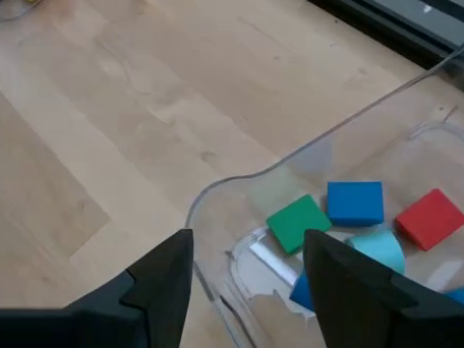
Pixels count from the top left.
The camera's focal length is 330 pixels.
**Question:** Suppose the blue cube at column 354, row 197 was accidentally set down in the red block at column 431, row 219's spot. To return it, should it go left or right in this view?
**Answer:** left

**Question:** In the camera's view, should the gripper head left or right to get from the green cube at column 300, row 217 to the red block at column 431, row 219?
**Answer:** right

